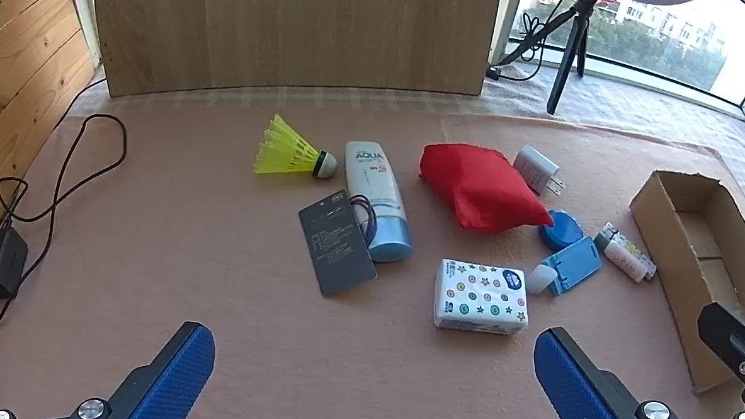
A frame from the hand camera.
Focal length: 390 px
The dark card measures 5.0 cm across.
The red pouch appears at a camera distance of 33.2 cm.
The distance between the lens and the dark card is 32.4 cm.
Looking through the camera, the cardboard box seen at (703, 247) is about 37.8 cm away.
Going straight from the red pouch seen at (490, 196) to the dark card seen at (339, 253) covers 14.0 cm.
